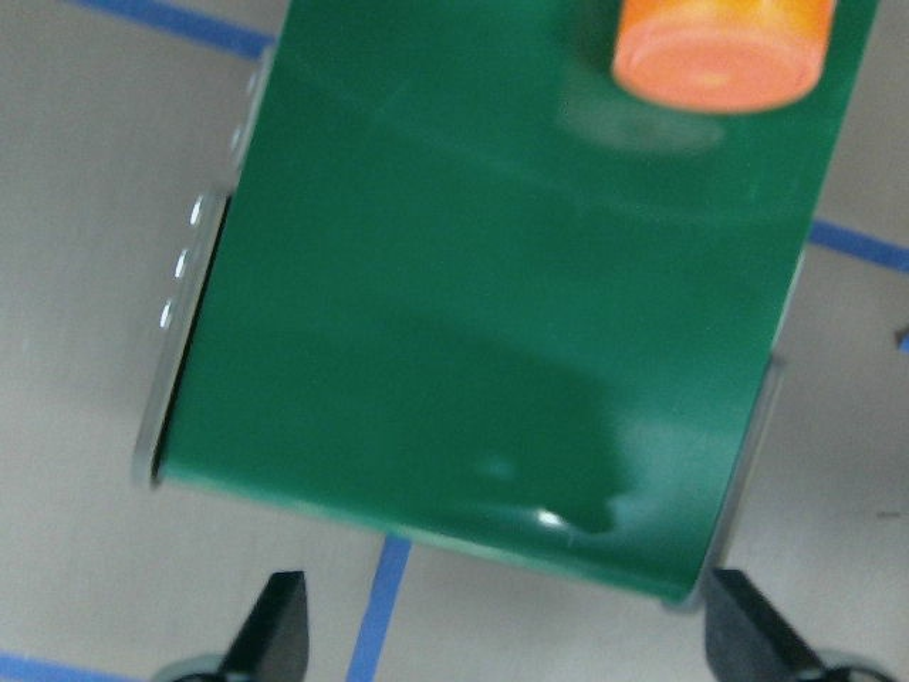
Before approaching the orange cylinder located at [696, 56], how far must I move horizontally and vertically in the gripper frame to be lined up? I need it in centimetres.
Right by 4.5 centimetres, then up by 12.7 centimetres.
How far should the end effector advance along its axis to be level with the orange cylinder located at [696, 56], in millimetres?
Approx. 11 millimetres.
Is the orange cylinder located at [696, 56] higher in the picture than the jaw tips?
Yes.
